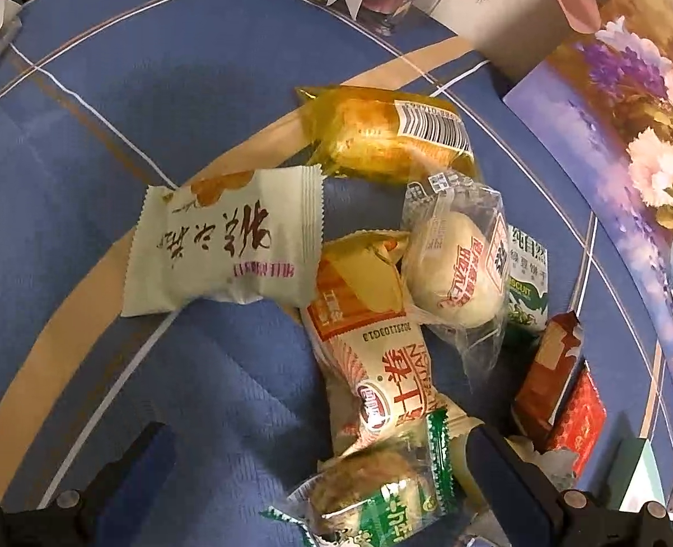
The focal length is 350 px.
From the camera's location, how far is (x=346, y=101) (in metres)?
0.16

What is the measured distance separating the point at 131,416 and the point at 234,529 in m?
0.07

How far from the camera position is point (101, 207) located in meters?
0.14

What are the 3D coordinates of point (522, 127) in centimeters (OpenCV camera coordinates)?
(18.6, -15.4, 29.0)

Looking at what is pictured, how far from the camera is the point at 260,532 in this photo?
0.12 metres

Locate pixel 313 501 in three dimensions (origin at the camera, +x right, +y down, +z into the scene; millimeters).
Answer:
(-8, 81, 104)

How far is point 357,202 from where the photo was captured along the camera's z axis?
184 mm

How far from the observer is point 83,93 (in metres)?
0.15

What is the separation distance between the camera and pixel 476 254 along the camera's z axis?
0.13 metres

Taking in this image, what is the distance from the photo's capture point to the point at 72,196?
0.13 meters

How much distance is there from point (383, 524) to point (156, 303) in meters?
0.13

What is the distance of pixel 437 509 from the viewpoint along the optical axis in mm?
114

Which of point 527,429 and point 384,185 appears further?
point 384,185

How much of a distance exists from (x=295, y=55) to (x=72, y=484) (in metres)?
0.29

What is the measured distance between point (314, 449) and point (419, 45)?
35.0 cm

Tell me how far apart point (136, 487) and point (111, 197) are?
13.6 centimetres

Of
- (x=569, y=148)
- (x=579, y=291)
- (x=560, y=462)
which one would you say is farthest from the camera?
(x=569, y=148)

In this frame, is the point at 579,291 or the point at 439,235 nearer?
the point at 439,235

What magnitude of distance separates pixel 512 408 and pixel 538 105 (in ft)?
0.96

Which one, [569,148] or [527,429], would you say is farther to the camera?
[569,148]

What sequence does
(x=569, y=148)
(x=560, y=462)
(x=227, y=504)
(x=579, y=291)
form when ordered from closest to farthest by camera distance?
(x=227, y=504), (x=560, y=462), (x=579, y=291), (x=569, y=148)

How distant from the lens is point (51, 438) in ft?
0.32

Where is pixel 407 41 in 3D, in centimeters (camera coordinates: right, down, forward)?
(7.0, -22.9, 27.6)
